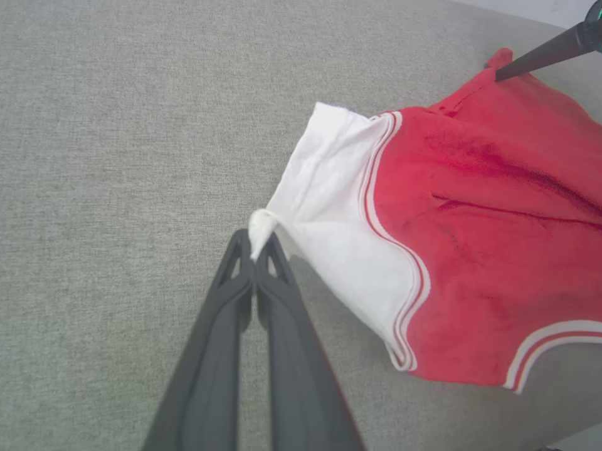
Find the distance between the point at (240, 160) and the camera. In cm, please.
19.6 cm.
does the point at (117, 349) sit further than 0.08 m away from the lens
Yes.
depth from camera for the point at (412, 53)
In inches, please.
12.1 in.
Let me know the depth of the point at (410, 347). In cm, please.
17.8 cm.
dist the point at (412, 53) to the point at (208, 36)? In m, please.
0.199 m.
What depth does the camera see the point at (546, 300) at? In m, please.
0.219 m.
